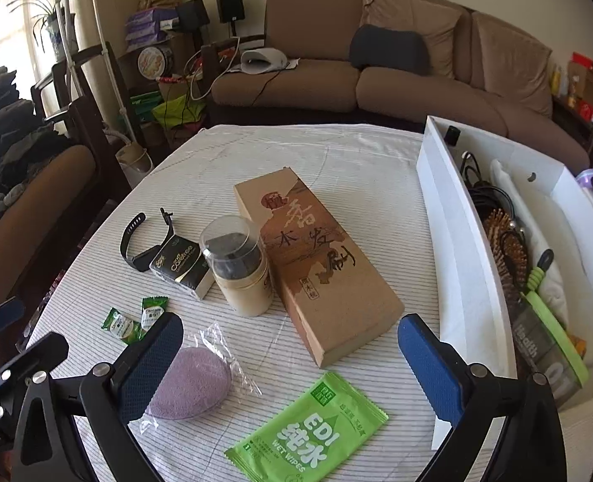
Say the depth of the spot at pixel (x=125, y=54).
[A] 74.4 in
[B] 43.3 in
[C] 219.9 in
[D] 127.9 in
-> [B] 43.3 in
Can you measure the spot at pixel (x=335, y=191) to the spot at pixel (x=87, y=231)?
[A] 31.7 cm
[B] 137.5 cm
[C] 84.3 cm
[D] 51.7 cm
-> [C] 84.3 cm
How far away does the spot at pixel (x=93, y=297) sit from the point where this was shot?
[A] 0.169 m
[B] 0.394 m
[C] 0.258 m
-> [C] 0.258 m
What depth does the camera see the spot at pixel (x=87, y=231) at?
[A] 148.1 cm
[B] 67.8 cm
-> [B] 67.8 cm
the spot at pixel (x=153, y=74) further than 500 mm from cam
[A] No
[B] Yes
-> [B] Yes
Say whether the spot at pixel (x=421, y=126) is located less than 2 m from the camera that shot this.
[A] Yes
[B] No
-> [A] Yes
